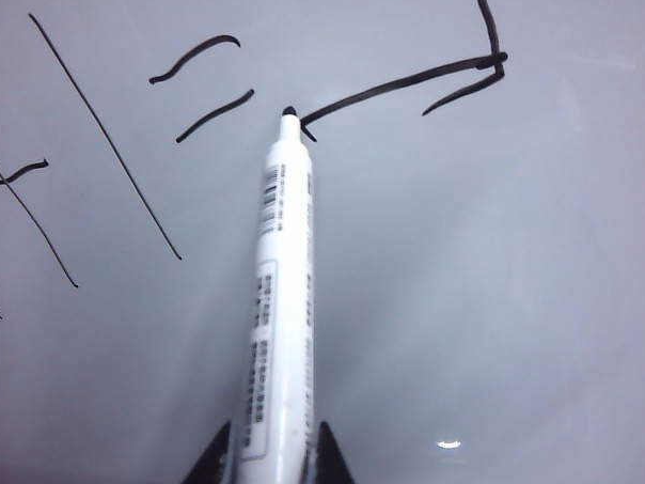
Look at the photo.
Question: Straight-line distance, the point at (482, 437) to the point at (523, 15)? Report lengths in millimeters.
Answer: 184 millimeters

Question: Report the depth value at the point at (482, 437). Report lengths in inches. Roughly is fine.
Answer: 9 inches

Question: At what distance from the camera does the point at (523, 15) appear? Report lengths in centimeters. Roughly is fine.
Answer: 13 centimeters

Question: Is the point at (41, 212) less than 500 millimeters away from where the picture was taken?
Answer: Yes

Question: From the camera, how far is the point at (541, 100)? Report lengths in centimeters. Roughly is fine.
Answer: 14 centimeters

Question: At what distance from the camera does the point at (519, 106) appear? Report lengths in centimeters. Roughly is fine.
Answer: 14 centimeters

